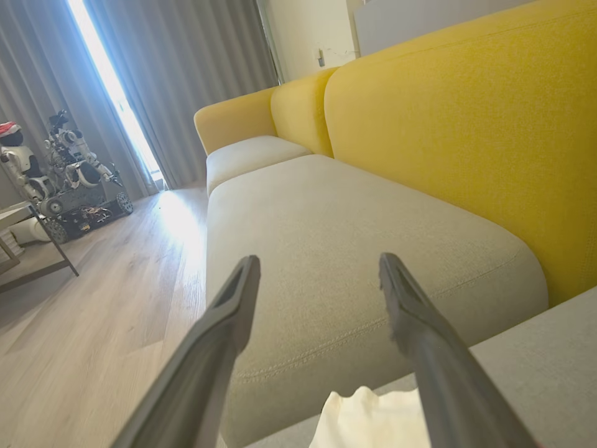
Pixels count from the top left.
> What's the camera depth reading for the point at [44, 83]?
2.80 meters
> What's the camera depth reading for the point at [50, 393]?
0.95 meters
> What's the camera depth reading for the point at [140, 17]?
2.83 meters
